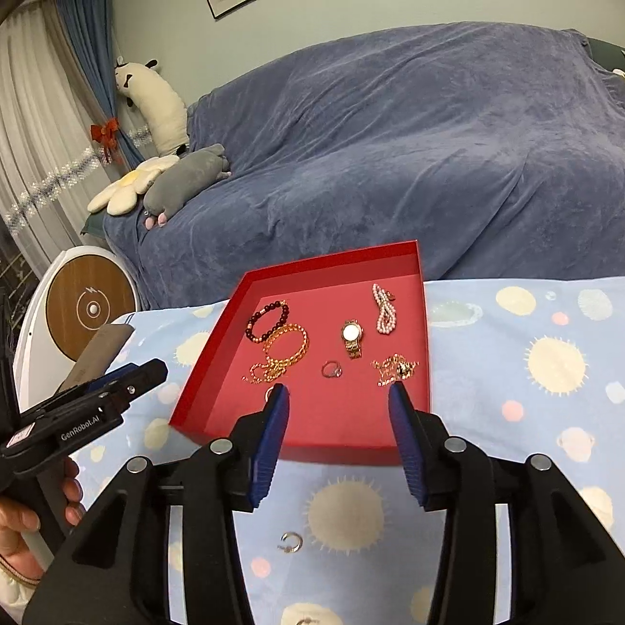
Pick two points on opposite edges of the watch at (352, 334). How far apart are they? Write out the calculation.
True span ~ 4.1 cm
Opposite edges: (352, 320), (352, 358)
Apparent span = 358 - 320 = 38 px
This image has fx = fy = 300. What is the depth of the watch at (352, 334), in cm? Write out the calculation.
Depth = focal length * true span / apparent span = 300 * 4.1 / 38 = 32.4 cm
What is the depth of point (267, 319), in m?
0.390
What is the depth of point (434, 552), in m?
0.150
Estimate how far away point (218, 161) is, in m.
1.130
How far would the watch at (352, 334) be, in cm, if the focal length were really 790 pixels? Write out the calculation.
Depth = focal length * true span / apparent span = 790 * 4.1 / 38 = 85.2 cm
